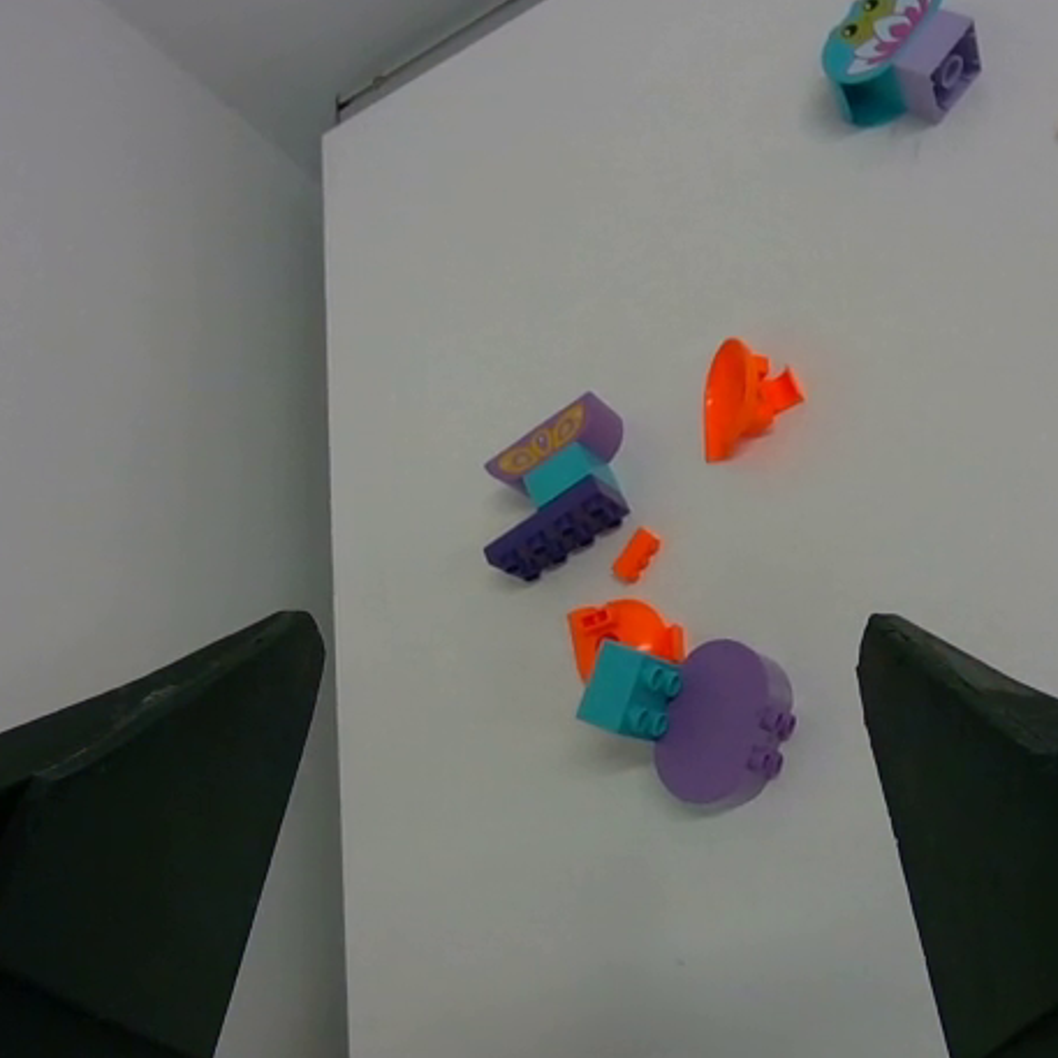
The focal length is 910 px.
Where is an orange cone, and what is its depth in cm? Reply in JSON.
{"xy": [741, 397], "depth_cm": 40.3}
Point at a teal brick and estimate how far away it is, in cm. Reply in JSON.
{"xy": [630, 691], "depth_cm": 33.1}
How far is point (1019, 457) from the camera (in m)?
0.35
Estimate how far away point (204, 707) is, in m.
0.11
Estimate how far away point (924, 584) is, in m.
0.36
